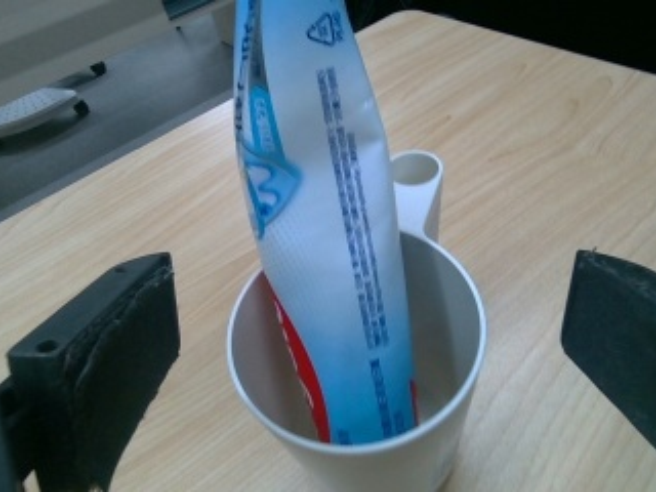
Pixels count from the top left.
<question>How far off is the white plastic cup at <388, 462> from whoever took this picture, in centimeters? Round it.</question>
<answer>11 centimeters.</answer>
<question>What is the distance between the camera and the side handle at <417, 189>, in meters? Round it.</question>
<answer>0.16 meters.</answer>
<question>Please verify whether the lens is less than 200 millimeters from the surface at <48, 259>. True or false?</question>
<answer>False.</answer>
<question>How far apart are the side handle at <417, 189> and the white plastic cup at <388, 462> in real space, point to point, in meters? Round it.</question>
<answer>0.09 meters.</answer>
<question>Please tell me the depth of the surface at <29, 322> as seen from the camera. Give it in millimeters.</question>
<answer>279 millimeters.</answer>
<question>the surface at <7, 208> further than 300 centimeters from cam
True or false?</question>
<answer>False.</answer>
